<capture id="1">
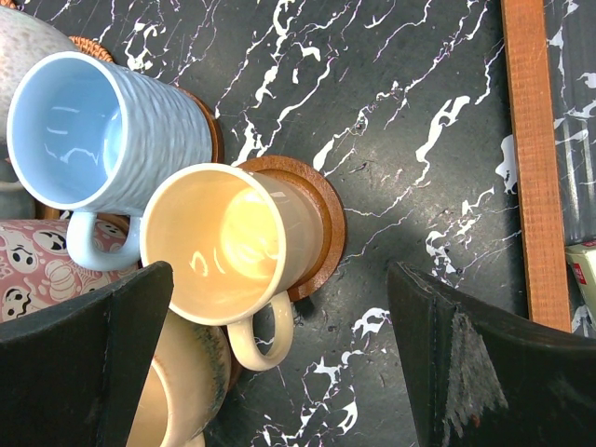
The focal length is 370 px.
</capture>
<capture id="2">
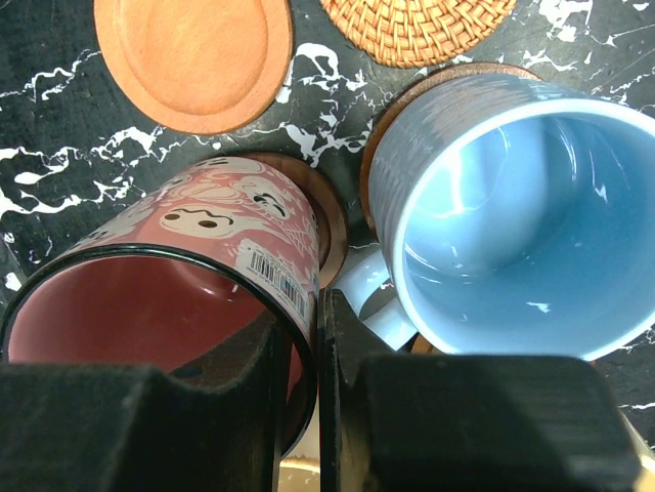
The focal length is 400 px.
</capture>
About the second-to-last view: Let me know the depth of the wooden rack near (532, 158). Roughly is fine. 21 cm from the camera.
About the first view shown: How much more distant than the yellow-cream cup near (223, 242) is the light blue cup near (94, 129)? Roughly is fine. 4 cm.
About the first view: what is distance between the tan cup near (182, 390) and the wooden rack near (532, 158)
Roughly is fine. Around 24 cm, point to point.
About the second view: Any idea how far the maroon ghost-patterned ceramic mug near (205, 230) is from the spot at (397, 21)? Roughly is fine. roughly 13 cm
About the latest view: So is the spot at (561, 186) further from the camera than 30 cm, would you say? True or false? False
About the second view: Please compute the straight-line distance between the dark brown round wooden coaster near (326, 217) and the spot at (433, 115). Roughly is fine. I'd say 9 cm.
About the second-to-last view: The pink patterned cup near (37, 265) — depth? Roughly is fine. Somewhere near 21 cm.
